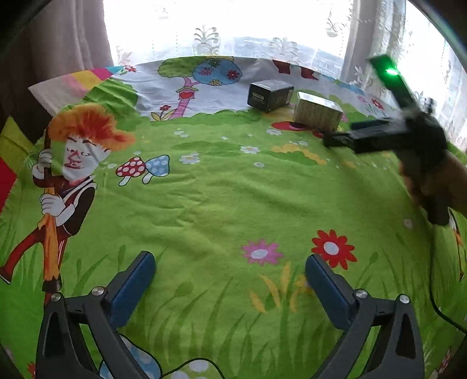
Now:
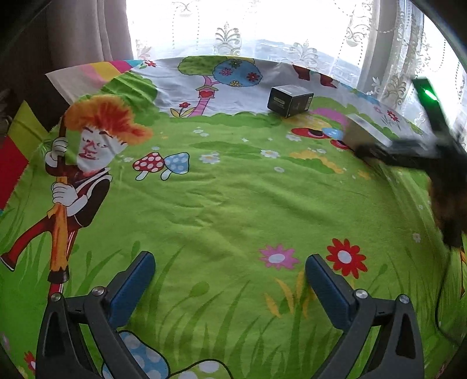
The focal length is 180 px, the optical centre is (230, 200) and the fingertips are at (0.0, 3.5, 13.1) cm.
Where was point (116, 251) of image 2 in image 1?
[104, 256]
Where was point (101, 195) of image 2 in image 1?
[87, 203]
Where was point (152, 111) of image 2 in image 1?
[134, 116]
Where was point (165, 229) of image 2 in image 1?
[147, 232]
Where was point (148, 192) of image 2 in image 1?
[131, 197]
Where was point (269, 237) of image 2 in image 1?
[250, 233]
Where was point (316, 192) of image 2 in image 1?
[298, 184]
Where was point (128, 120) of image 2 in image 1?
[110, 127]
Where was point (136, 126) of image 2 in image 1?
[118, 132]
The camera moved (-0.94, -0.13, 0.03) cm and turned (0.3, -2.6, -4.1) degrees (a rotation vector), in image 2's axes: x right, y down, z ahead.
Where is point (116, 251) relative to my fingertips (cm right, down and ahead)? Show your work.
Same point in image 1: (104, 256)
Lens distortion: too large to triangulate
Depth by eye: about 11.5 cm
Right of the camera: about -8.8 cm
Down from the camera: about 3.9 cm
Offset = (right, down, depth) - fingertips = (-8.8, 3.9, 11.5) - (0.0, 3.5, 13.1) = (-8.8, 0.4, -1.6) cm
Between the fingers? no
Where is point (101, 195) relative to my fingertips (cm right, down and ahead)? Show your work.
Same point in image 1: (87, 203)
Lens distortion: too large to triangulate
Depth by eye: about 14.7 cm
Right of the camera: about -12.9 cm
Down from the camera: about -0.5 cm
Offset = (right, down, depth) - fingertips = (-12.9, -0.5, 14.7) - (0.0, 3.5, 13.1) = (-12.9, -4.0, 1.6) cm
Between the fingers? no
